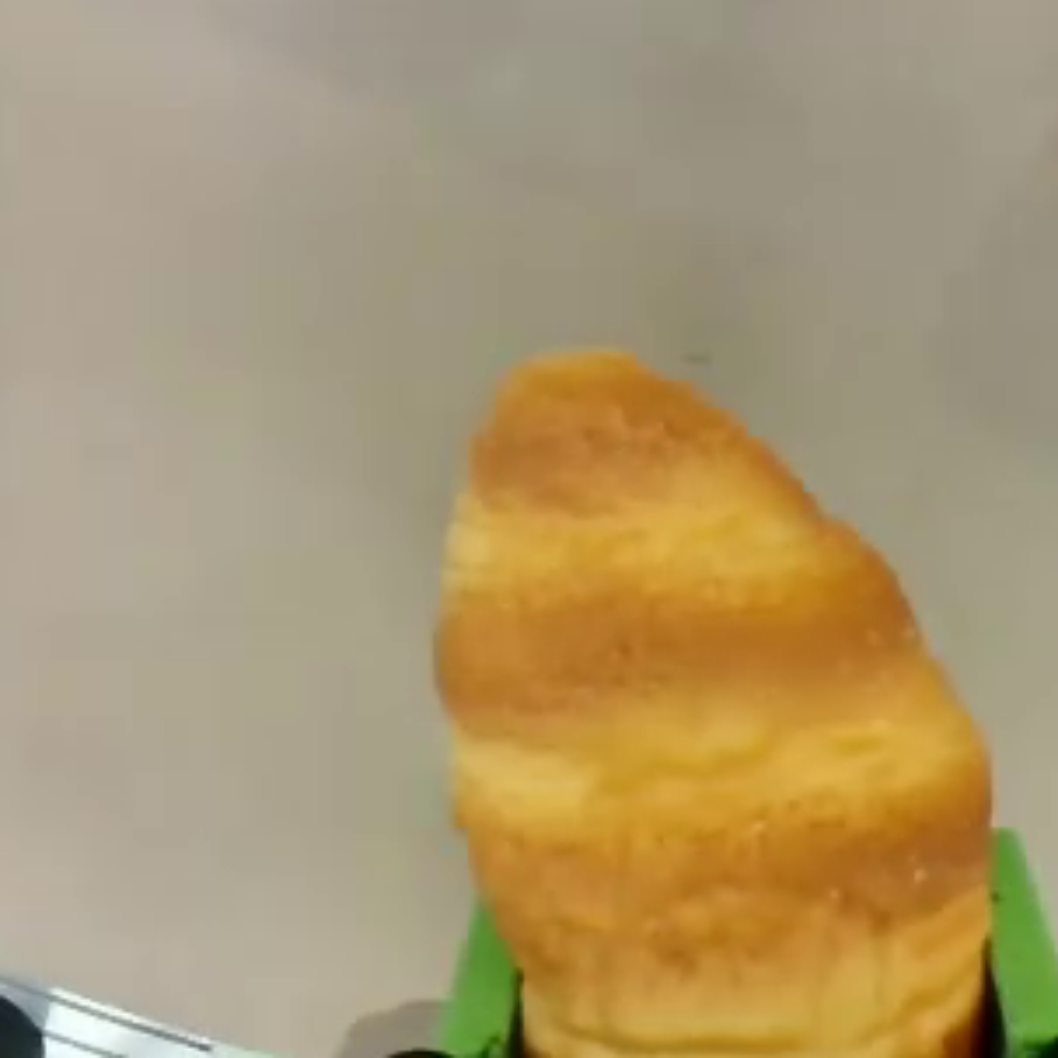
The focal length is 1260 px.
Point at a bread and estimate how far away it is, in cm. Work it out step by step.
Location: (717, 759)
Opposite edges: (476, 874), (989, 812)
Span in pixels = √((989 − 476)² + (874 − 812)²) = 517 px
Physical span ≈ 4.9 cm
Depth = focal length × physical span / span in pixels = 1260 × 4.9 / 517 = 11.9 cm
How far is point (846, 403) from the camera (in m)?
0.34
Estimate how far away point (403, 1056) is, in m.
0.10
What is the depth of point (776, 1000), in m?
0.11
